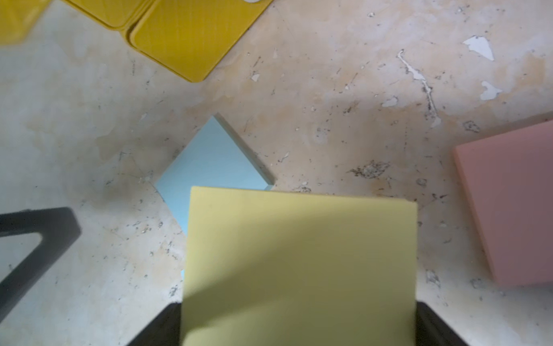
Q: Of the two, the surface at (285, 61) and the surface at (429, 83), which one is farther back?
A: The surface at (285, 61).
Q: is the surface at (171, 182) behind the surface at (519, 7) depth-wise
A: Yes.
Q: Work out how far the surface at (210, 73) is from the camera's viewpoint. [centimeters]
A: Around 23.9cm.
